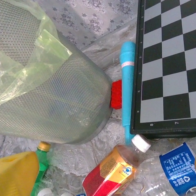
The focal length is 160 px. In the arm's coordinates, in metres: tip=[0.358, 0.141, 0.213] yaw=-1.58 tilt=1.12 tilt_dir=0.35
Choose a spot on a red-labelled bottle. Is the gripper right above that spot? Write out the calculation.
Red-labelled bottle: pixel (111, 173)
Where the gripper would land: (186, 176)
Error right in the image ≈ -0.110 m
Error up in the image ≈ 0.012 m
Image right, in the arm's axes = (cos(yaw), sin(yaw)) = (cos(-1.58), sin(-1.58)) = (-0.009, -1.000)
Image up, in the arm's axes = (-sin(yaw), cos(yaw)) = (1.000, -0.009)
Move = error right × image right + error up × image up = -0.110 × (-0.009, -1.000) + 0.012 × (1.000, -0.009) = (0.013, 0.110) m
Goal = tip + move = (0.358, 0.141) + (0.013, 0.110) = (0.371, 0.251) m
Distance to move = √(0.013² + 0.110²) = 0.111 m
Lined up (within 0.02 m)? 0.111 ≥ 0.02, so no
